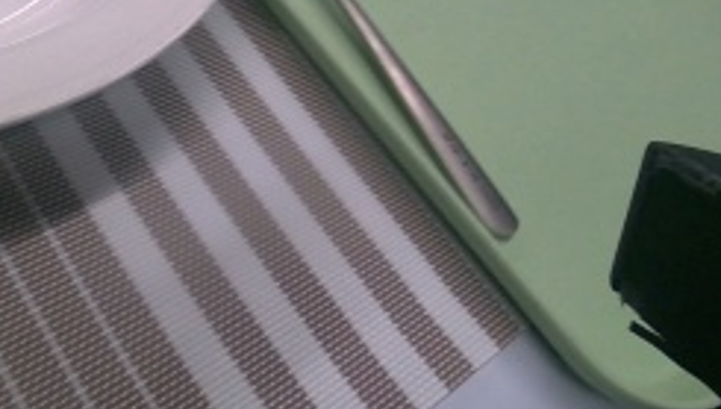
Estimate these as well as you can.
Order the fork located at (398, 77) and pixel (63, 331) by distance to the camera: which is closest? Pixel (63, 331).
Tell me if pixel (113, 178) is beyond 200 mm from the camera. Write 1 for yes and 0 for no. 0
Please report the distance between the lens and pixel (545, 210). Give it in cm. 23 cm.
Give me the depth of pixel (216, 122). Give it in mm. 196 mm.
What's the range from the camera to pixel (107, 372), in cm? 15 cm.
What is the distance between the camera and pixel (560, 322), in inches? 7 in.
